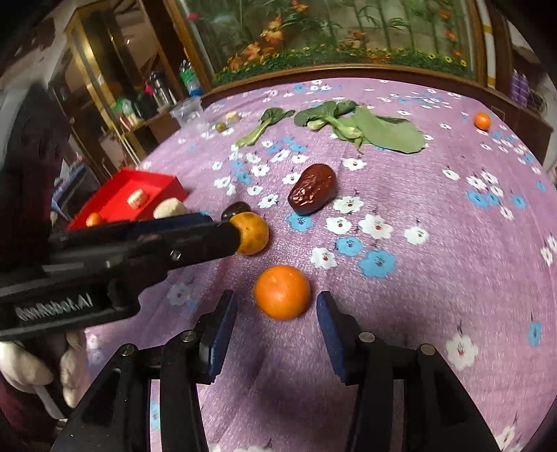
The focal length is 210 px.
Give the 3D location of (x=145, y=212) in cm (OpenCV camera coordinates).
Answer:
(-14.9, -3.1, 21.2)

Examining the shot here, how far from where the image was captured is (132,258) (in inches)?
2.39

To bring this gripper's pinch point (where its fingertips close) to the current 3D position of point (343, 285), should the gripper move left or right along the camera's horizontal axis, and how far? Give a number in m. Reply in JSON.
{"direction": "right", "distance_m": 0.044}

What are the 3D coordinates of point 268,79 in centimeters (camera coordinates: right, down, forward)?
(-3.9, -96.4, 102.1)

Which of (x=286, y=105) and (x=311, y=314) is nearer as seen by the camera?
(x=311, y=314)

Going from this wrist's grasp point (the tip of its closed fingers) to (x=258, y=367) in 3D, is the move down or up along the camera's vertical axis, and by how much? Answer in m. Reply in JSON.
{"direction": "down", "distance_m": 0.041}

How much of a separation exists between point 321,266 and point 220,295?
7.8 centimetres

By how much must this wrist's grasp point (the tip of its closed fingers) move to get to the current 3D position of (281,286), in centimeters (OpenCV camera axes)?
(0.2, -1.1, -1.6)

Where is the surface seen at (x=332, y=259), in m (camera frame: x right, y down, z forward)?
(0.041, 0.014, 0.148)

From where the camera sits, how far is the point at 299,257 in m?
0.156

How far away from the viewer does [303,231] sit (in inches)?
6.72

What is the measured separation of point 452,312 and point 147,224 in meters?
0.209

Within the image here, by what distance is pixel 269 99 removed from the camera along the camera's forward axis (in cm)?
46.1

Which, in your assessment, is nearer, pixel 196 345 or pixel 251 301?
pixel 196 345

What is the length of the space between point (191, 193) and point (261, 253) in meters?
0.151

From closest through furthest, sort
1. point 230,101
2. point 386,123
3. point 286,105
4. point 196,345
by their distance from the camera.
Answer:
point 196,345
point 386,123
point 286,105
point 230,101

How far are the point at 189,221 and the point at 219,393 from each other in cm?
11.8

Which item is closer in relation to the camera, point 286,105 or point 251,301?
point 251,301

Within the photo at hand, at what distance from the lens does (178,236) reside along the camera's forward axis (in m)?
0.086

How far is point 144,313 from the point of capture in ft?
0.522

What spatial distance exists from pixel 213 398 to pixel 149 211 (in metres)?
0.205

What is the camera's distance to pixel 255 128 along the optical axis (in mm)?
343

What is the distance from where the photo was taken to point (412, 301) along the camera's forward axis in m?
0.112

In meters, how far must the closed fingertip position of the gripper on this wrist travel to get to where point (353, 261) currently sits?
0.059

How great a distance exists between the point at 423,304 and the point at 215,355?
0.123 metres

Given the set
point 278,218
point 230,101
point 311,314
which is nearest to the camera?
point 311,314

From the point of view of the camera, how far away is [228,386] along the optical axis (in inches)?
4.25
